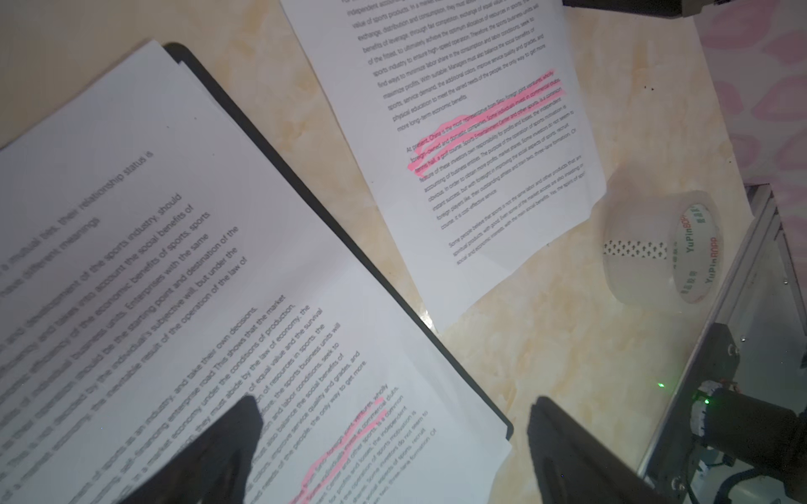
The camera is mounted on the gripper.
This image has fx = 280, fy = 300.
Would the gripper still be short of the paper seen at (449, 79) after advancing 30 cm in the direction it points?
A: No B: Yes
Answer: A: No
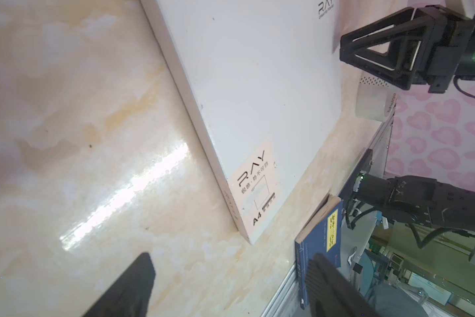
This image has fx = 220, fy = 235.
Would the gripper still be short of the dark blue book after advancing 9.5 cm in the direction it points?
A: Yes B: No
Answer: A: Yes
